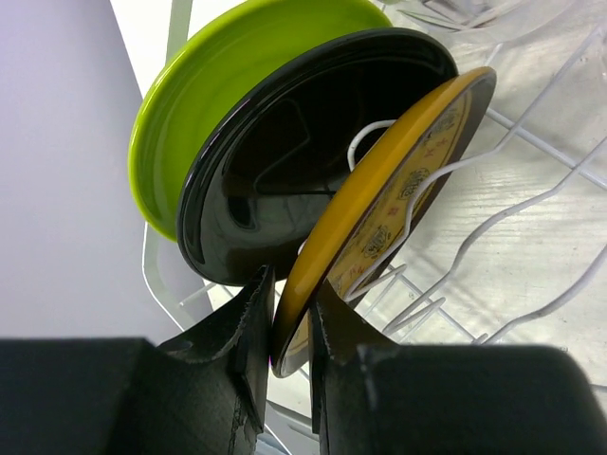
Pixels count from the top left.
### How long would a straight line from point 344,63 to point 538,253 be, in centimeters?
15.6 centimeters

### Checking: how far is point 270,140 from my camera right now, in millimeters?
137 millimeters

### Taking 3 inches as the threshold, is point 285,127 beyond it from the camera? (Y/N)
Y

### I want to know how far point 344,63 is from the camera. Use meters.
0.120 meters

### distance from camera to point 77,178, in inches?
14.7 inches

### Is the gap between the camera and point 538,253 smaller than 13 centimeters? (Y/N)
N

